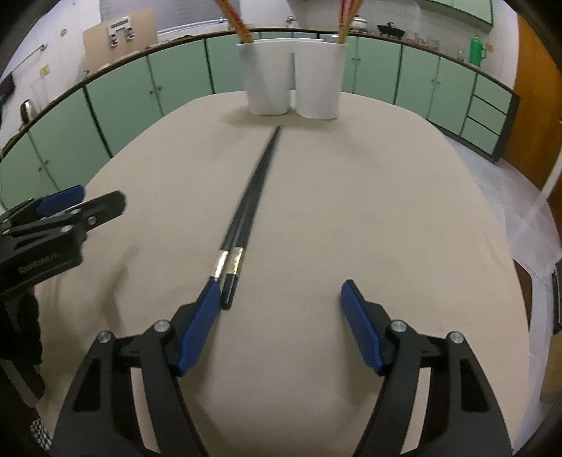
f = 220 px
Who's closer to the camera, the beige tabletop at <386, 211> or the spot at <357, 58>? the beige tabletop at <386, 211>
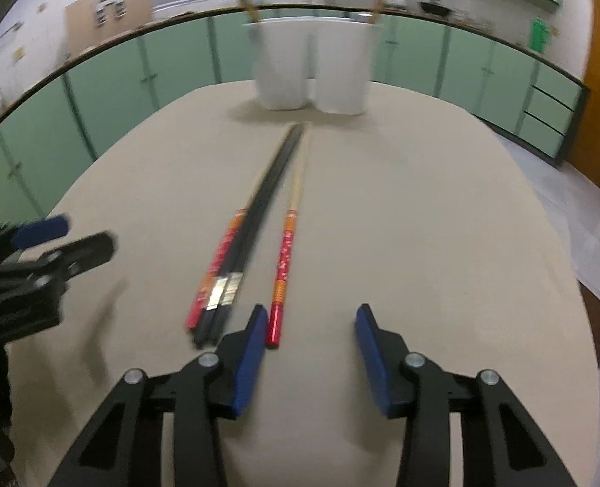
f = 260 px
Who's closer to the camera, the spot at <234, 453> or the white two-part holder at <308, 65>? the spot at <234, 453>
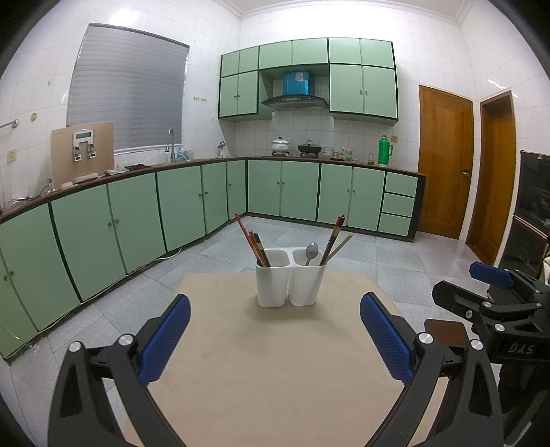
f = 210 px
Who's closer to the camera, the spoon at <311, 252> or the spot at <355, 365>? the spot at <355, 365>
